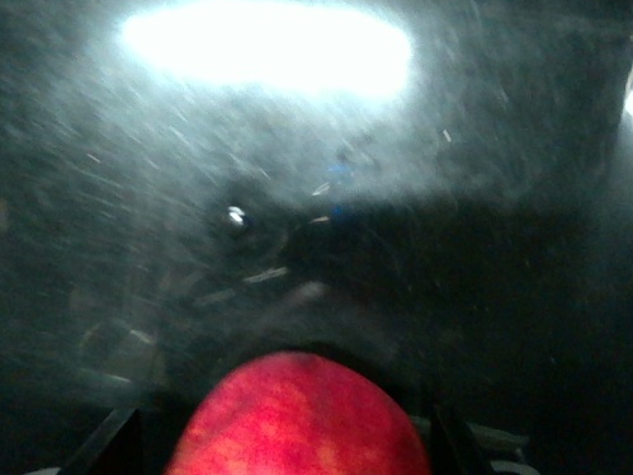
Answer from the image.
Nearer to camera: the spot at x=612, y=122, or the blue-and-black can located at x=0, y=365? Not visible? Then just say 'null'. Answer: null
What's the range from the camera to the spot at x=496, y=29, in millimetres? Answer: Roughly 136 millimetres.
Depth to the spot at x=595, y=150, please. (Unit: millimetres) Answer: Roughly 140 millimetres.
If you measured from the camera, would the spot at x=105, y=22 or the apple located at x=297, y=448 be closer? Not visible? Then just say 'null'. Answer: The apple located at x=297, y=448 is nearer the lens.
